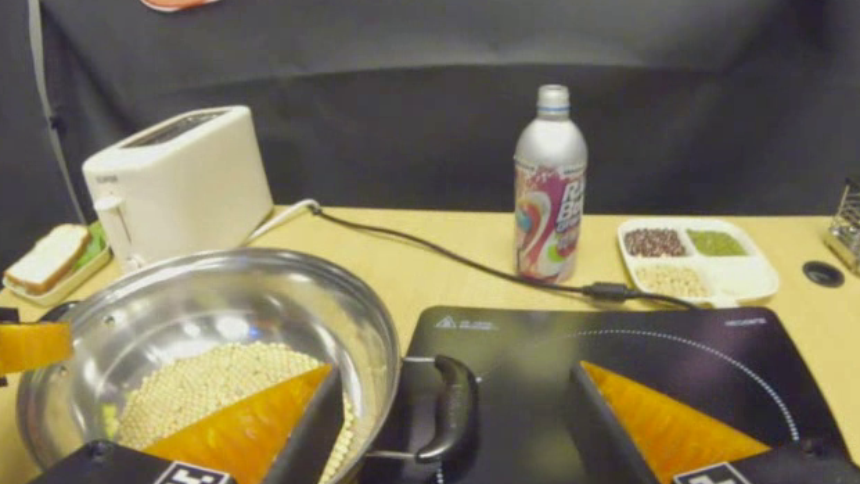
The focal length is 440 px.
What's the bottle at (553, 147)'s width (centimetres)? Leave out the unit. 6.0
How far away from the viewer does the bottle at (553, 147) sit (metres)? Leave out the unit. 0.363
